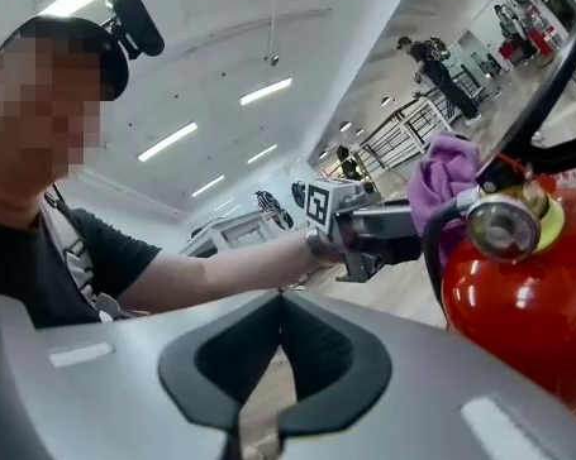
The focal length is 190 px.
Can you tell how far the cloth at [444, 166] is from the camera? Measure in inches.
5.4
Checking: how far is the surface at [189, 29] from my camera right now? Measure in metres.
1.573
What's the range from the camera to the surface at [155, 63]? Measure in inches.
69.2
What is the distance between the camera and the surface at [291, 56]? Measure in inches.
124.0
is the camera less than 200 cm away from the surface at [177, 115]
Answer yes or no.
No
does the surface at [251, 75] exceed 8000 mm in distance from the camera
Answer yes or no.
No
